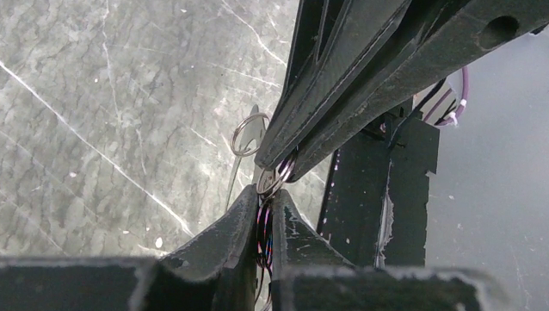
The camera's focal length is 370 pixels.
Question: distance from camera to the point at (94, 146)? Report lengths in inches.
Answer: About 13.3 inches

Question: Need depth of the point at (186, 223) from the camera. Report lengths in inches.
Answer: About 13.0 inches

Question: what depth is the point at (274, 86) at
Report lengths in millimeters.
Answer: About 421 millimeters

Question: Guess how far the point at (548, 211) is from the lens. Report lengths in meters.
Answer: About 0.455 meters

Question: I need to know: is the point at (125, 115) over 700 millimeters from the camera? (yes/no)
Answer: No

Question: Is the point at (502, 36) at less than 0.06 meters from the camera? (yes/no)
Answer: No

